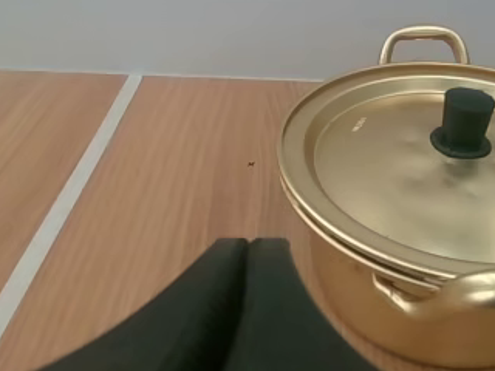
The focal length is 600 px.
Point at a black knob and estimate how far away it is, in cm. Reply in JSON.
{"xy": [461, 138], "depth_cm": 26.5}
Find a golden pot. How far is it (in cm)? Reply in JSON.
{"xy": [475, 200], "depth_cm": 24.6}
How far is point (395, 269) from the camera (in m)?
0.22
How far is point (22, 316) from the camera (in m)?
0.28
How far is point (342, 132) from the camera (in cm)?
29.8
